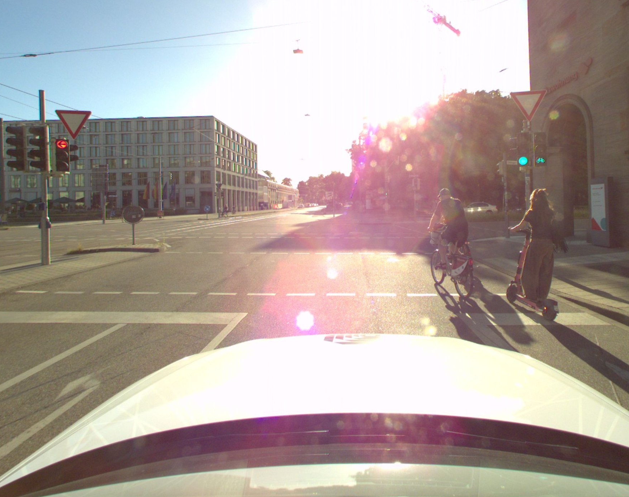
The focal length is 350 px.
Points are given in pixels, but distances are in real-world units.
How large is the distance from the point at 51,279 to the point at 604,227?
13.7m

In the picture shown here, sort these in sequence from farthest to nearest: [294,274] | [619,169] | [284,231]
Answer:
[284,231], [619,169], [294,274]

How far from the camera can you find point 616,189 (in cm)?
887

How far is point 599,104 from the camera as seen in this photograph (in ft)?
30.0

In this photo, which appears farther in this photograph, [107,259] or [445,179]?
[445,179]

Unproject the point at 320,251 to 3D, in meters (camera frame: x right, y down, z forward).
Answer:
(0.26, 0.05, 11.80)

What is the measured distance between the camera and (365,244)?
13.7 metres

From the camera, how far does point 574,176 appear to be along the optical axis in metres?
12.3

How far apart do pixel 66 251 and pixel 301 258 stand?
9245 millimetres

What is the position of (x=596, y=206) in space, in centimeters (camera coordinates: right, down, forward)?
(815, -115, 925)

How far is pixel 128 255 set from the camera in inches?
442

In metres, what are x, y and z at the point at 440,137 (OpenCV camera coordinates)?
(15.30, -13.12, 39.46)

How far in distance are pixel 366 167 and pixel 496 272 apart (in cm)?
4156

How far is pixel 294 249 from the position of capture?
12181 millimetres

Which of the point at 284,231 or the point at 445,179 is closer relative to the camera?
the point at 284,231

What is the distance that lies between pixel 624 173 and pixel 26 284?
14.3m

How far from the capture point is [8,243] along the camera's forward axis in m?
17.4

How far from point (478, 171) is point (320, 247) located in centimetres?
3478

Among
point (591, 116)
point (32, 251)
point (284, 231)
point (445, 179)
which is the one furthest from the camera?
point (445, 179)

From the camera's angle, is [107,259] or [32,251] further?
[32,251]

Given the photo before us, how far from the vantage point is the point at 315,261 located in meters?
9.71

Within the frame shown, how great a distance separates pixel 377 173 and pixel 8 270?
43003 millimetres

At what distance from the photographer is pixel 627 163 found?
27.5 ft
